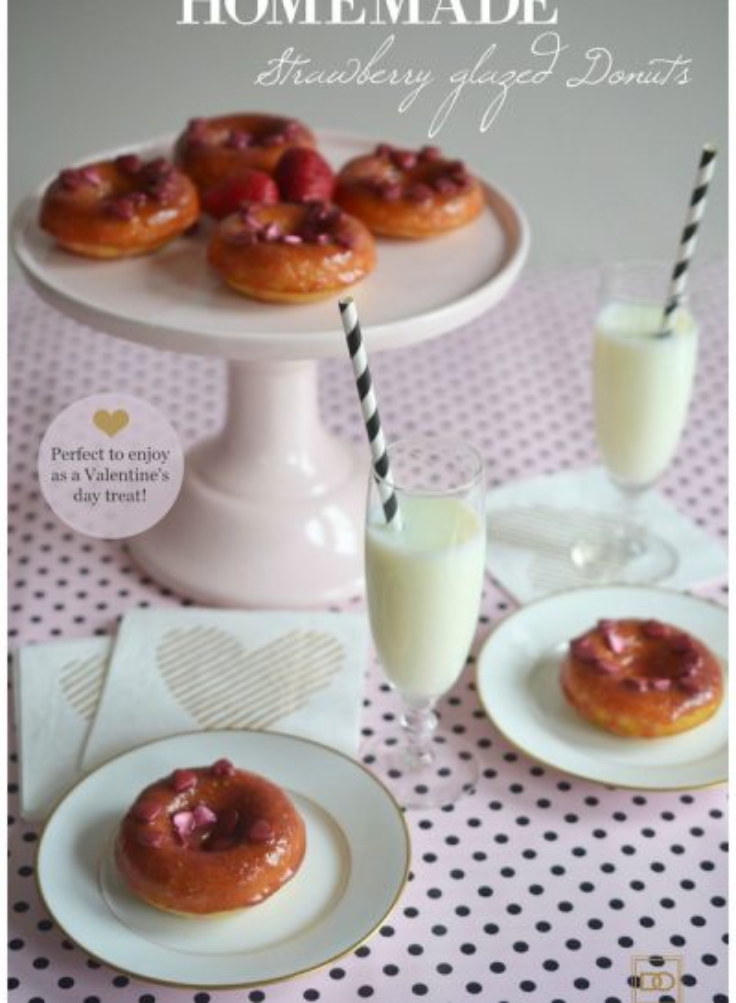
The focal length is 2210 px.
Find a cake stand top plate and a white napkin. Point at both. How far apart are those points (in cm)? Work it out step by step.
Cake stand top plate: at (278, 330), depth ≈ 113.0 cm
White napkin: at (230, 678), depth ≈ 113.5 cm
Gap across the image ≈ 18.0 cm
Depth gap = 113.5 - 113.0 = 0.5 cm
Total distance = sqrt(gap across the image^2 + depth gap^2) = sqrt(18.0^2 + 0.5^2) = 18.0 cm
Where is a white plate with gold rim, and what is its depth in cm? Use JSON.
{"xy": [243, 937], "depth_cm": 95.5}
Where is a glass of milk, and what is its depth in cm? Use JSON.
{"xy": [425, 606], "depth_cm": 102.5}
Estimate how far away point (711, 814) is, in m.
1.049
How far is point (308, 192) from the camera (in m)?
1.220
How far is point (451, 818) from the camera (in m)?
1.045
